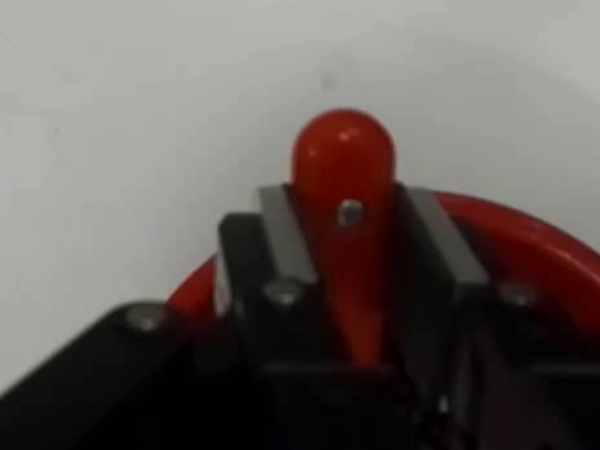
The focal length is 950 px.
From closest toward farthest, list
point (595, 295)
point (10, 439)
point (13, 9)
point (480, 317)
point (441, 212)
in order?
1. point (10, 439)
2. point (480, 317)
3. point (441, 212)
4. point (595, 295)
5. point (13, 9)

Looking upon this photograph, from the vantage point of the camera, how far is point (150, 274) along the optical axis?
315 mm

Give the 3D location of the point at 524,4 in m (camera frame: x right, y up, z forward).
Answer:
(0.072, 0.072, 0.316)

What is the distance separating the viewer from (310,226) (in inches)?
6.30

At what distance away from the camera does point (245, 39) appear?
1.026ft

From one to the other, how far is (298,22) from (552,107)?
0.09 m

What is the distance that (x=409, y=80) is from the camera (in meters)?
0.32

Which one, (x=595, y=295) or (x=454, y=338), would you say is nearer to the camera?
(x=454, y=338)

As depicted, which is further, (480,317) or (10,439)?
(480,317)

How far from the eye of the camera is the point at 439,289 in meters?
0.14

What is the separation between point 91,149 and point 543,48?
15.1 cm

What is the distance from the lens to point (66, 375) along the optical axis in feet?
0.36

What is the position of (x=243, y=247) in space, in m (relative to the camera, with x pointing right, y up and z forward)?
(-0.009, -0.004, 0.152)

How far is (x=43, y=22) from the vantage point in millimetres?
311

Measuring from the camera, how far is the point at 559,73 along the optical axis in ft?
1.04

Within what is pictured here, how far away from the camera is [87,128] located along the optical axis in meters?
0.31

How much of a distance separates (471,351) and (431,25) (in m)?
0.21

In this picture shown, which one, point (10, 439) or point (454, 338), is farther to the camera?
point (454, 338)

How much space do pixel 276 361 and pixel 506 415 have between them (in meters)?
0.03

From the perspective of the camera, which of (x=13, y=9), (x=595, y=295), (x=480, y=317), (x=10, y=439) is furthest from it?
(x=13, y=9)

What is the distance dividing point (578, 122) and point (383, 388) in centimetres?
23.3

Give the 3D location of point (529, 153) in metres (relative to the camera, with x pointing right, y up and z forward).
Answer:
(0.073, 0.024, 0.318)

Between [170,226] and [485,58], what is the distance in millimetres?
117
